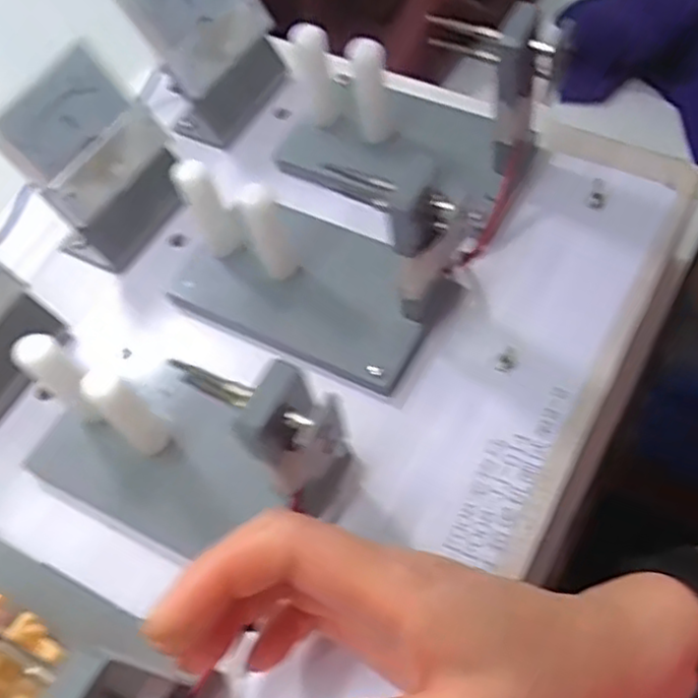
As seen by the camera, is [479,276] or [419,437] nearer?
[419,437]

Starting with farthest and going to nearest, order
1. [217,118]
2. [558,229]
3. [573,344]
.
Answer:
[217,118] > [558,229] > [573,344]

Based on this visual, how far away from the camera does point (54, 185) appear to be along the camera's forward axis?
1.131 feet

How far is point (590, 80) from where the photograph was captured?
507mm

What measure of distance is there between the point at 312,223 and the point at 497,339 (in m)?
0.109

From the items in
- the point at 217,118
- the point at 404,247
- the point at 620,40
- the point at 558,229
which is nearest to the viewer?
the point at 404,247

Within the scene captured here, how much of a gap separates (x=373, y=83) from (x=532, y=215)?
0.102m

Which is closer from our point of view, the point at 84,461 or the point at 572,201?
the point at 84,461

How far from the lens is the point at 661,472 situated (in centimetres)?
81.9

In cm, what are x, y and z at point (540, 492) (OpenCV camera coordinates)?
(7.8, 5.8, 28.6)

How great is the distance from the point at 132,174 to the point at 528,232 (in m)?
0.191

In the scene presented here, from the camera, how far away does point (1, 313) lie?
331mm

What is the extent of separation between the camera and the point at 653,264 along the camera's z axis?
333 mm

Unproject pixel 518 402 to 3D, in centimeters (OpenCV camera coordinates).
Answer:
(7.4, 2.3, 31.0)

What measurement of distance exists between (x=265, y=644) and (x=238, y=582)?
0.183 feet

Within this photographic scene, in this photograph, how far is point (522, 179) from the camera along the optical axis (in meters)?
0.373

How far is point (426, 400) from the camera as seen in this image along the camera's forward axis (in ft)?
1.046

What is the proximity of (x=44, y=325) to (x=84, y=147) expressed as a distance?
0.084 metres

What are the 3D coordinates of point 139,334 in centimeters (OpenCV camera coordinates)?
(-10.0, -0.6, 36.3)

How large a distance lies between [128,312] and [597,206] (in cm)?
23.6

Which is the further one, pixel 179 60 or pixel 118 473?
pixel 179 60

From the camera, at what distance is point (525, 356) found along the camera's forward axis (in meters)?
0.320

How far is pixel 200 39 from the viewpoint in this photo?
392 mm
